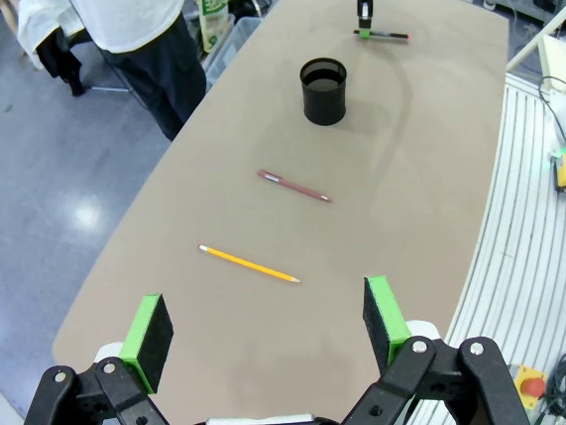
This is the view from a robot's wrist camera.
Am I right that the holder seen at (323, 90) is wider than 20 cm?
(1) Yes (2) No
2
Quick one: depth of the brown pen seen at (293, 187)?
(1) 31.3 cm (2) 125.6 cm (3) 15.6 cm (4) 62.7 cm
4
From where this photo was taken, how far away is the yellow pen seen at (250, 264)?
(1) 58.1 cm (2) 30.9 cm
1
